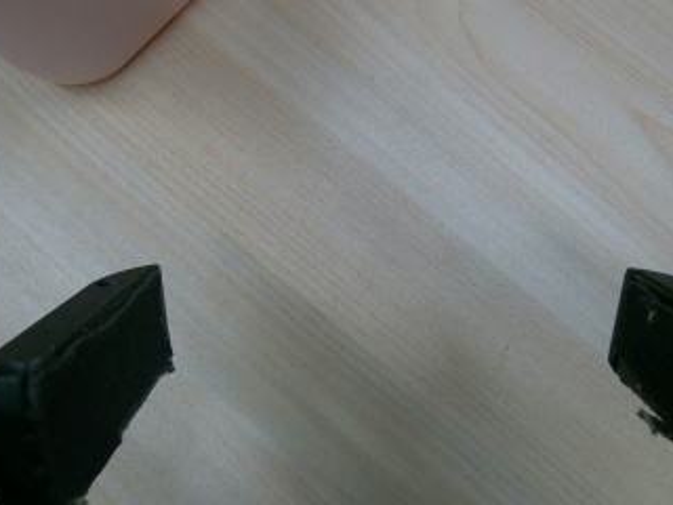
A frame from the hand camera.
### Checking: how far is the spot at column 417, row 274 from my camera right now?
About 13.2 centimetres.

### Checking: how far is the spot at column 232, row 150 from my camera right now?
About 13.7 centimetres.

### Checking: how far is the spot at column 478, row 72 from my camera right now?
About 14.3 centimetres.

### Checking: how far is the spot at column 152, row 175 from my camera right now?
About 13.6 centimetres.

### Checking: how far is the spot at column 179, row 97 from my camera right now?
About 14.0 centimetres.

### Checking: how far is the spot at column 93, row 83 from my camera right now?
About 14.0 centimetres.

